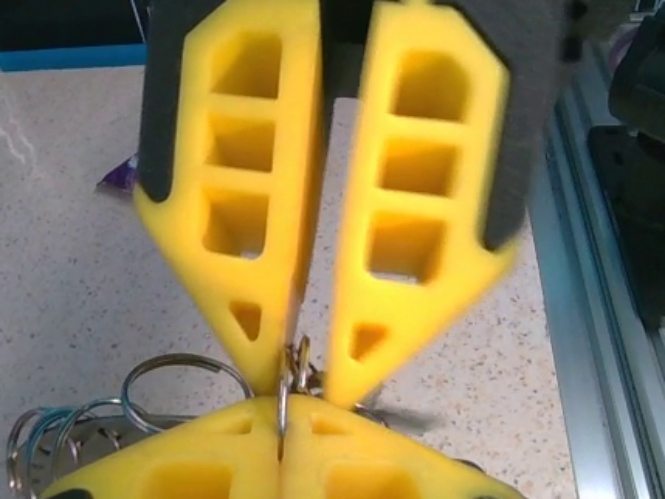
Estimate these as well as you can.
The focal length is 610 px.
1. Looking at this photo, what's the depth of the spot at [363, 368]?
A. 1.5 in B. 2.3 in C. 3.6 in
C
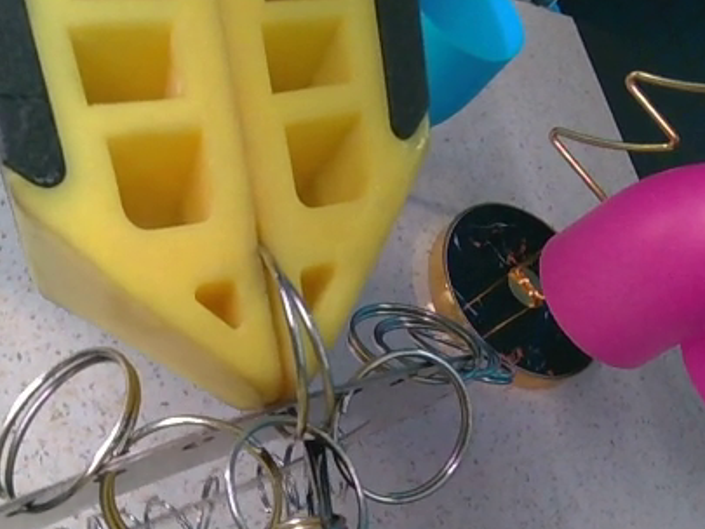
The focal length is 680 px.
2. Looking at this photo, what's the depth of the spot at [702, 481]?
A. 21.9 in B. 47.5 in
A
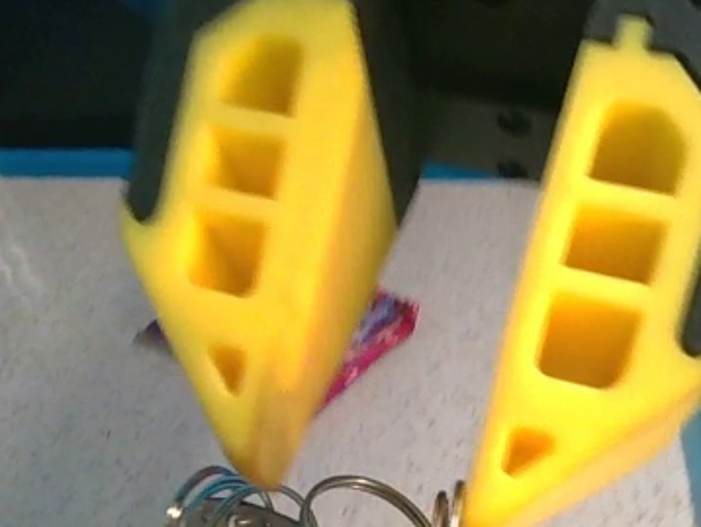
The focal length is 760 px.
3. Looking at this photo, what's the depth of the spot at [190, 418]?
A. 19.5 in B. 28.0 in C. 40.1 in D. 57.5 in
A
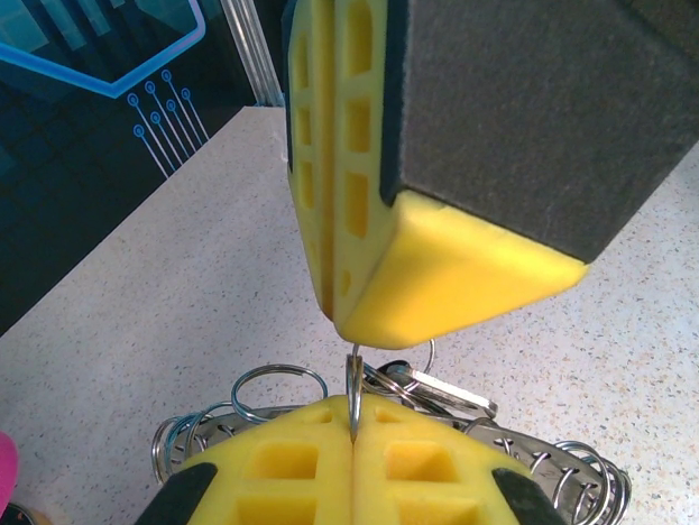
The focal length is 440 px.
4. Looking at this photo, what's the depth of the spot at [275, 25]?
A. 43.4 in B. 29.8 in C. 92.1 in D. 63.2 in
B
